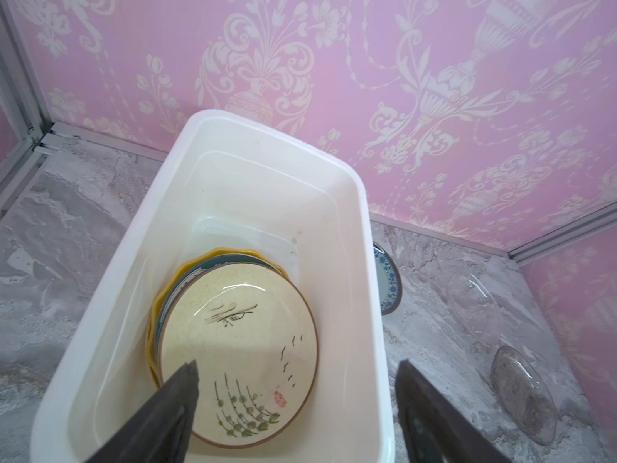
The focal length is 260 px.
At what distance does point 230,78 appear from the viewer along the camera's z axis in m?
0.382

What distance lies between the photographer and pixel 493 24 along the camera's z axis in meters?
0.349

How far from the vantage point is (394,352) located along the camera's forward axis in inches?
18.18

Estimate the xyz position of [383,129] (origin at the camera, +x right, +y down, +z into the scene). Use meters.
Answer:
(0.132, -0.170, 0.467)

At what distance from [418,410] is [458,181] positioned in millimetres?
597

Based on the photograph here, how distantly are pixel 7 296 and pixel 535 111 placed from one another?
784 millimetres

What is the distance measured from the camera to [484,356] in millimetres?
550

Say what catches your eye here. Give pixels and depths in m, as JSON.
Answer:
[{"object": "white plastic bin", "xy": [368, 281], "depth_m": 0.273}]

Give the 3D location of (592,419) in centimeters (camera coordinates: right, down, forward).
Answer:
(61.1, 38.0, 59.7)

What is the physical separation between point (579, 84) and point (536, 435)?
0.573 meters

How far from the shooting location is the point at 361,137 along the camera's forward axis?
476 mm

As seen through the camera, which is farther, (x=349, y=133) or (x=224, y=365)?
(x=349, y=133)

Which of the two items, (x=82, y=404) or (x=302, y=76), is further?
(x=302, y=76)

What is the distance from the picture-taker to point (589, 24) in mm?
355

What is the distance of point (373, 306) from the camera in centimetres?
25.9

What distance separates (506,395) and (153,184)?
0.686 metres

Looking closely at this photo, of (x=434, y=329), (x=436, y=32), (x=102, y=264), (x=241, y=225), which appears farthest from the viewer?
(x=434, y=329)

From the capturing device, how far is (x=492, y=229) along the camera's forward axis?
0.743m
